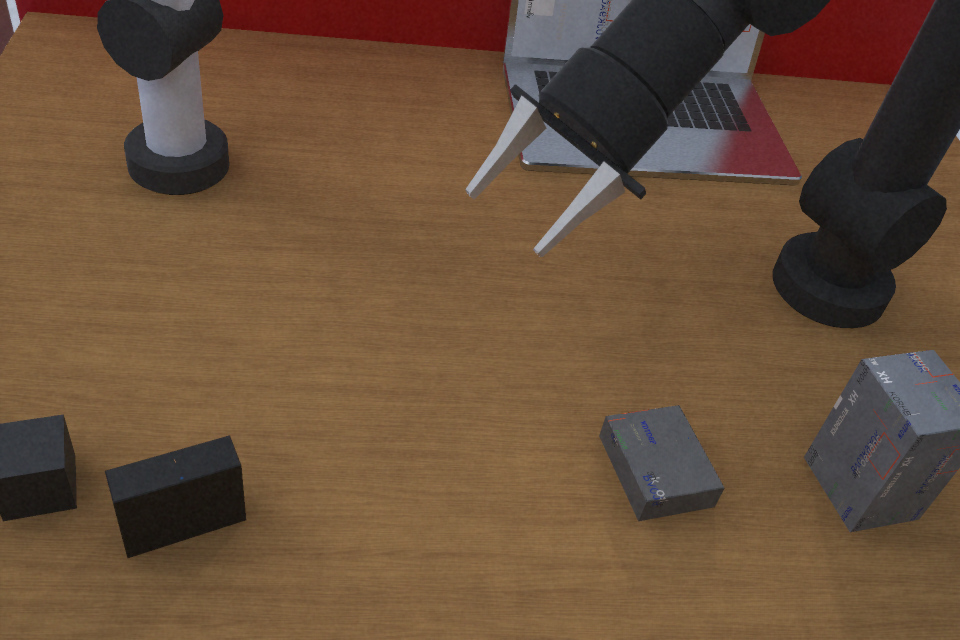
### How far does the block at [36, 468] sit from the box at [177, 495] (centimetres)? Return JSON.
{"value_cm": 10.4}

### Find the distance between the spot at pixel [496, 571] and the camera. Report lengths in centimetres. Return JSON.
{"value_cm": 70.6}

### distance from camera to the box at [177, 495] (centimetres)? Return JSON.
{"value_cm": 65.4}

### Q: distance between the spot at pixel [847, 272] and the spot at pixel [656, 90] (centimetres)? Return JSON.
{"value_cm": 41.3}

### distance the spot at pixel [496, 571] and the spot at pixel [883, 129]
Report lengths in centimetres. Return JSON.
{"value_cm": 51.8}

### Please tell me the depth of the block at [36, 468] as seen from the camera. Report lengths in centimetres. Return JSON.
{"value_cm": 66.3}

